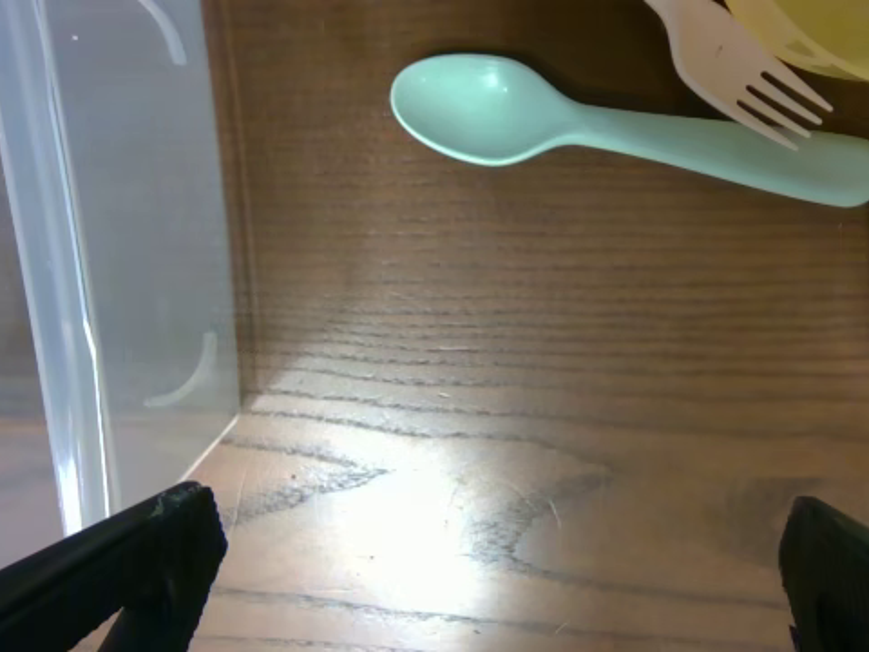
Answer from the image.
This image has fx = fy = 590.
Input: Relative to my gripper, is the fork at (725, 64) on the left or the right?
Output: right
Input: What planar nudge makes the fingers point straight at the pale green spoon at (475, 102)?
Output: 0.6 cm left and 5.8 cm up
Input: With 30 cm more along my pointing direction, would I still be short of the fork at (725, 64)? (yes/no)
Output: no
